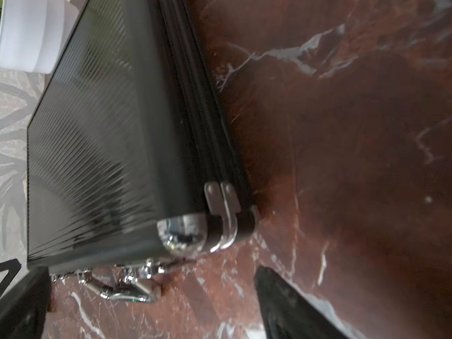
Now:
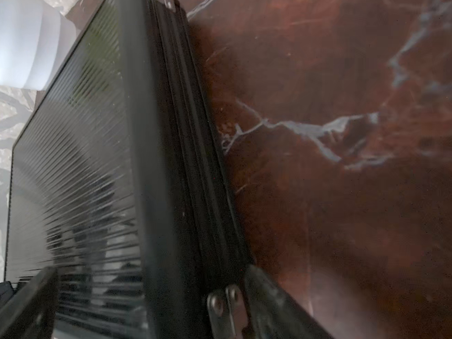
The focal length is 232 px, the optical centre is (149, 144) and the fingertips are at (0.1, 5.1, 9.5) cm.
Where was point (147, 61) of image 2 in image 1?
[145, 9]
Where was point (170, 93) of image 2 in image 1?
[168, 38]
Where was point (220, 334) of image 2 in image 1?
[215, 210]
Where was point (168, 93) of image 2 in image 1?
[166, 39]
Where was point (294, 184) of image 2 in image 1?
[279, 102]
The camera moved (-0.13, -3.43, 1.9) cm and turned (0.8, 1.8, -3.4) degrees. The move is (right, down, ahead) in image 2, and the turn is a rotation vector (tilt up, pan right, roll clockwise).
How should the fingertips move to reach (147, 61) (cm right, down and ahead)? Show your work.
Same point in image 1: (145, 9)
Lens distortion: small, but non-square pixels can throw off triangulation
Estimated depth ≈ 12.1 cm
Right of the camera ≈ -0.1 cm
Down from the camera ≈ -4.1 cm
Offset = (right, down, depth) - fingertips = (-0.1, -4.1, 12.1) - (0.1, 5.1, 9.5) = (-0.2, -9.2, 2.6) cm
Would the fingertips close on that exact spot? no
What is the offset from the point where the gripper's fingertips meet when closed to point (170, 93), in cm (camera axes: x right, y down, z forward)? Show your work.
Same point in image 1: (168, 38)
Lens distortion: small, but non-square pixels can throw off triangulation
Estimated depth ≈ 12.0 cm
Right of the camera = (x - centre x) × depth / focal length = (170 - 149) × 12.0 / 232 = 1.1 cm
Down from the camera = (y - centre y) × depth / focal length = (93 - 144) × 12.0 / 232 = -2.6 cm
Offset = (right, down, depth) - fingertips = (1.1, -2.6, 12.0) - (0.1, 5.1, 9.5) = (1.0, -7.7, 2.5) cm
Would the fingertips close on that exact spot? no
